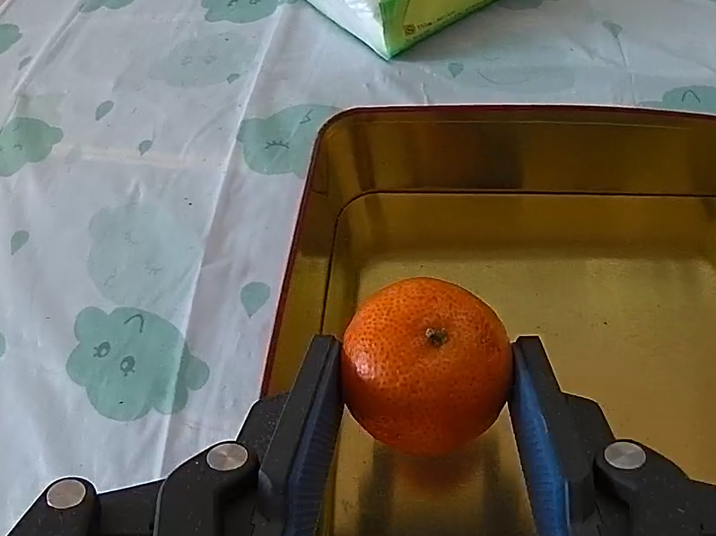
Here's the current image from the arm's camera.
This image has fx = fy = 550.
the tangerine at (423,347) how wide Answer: About 0.034 m
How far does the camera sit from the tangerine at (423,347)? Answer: About 0.104 m
